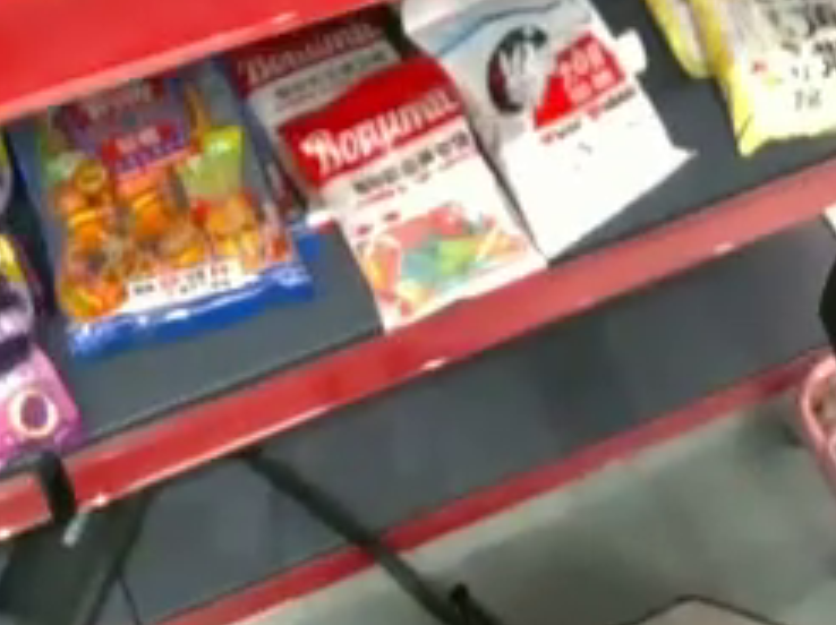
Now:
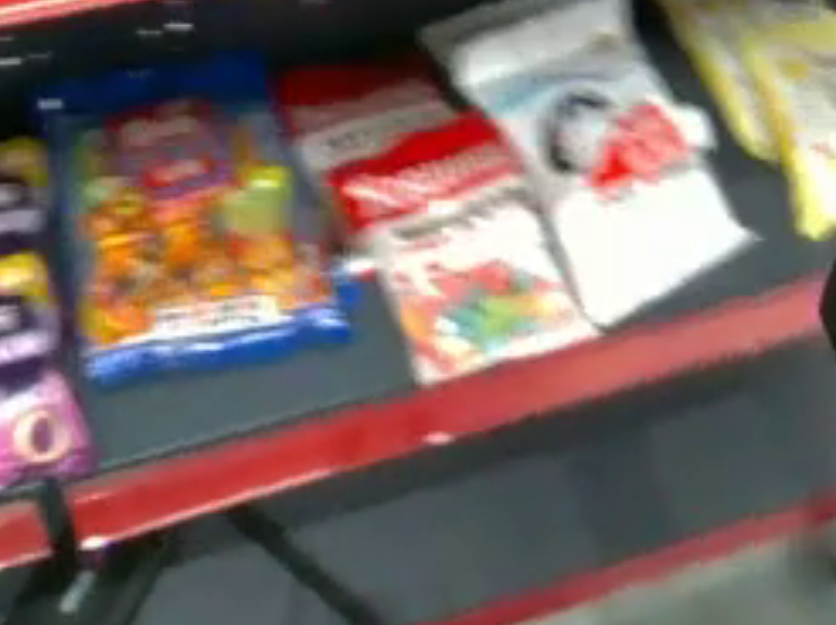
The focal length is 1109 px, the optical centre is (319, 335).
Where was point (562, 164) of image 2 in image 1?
[506, 104]
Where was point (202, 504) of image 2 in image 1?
[192, 457]
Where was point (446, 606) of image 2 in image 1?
[422, 504]
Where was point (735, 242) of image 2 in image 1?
[674, 166]
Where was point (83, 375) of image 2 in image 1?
[66, 351]
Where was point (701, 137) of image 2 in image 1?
[639, 61]
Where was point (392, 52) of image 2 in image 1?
out of view
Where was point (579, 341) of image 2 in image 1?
[532, 274]
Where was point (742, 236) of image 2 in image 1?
[680, 158]
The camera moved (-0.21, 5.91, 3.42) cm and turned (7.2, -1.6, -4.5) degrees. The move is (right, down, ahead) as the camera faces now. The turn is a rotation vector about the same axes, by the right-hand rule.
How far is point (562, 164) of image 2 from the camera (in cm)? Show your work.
In image 1: (506, 104)
Lens distortion: small
Without the rotation = (506, 104) rotated by (-7.2, 1.6, 4.5) degrees = (546, 262)
Disparity in y = 262 - 164 = 98 px
Pixels from centre = 262 - 335 = -73 px
Depth = (focal length * move down - pixels from centre * move ahead) / disparity = (1109 * 5.91 - (-73) * 3.42) / 98 = (6554.19 - (-249.66)) / 98 = 6803.85 / 98 = 69.4 cm
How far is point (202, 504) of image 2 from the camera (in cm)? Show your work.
In image 1: (192, 457)
Lens distortion: small
Without the rotation = (192, 457) rotated by (-7.2, 1.6, 4.5) degrees = (206, 591)
Disparity in y = 591 - 504 = 87 px
Pixels from centre = 591 - 335 = 256 px
Depth = (focal length * move down - pixels from centre * move ahead) / disparity = (1109 * 5.91 - 256 * 3.42) / 87 = (6554.19 - 875.52) / 87 = 5678.67 / 87 = 65.3 cm
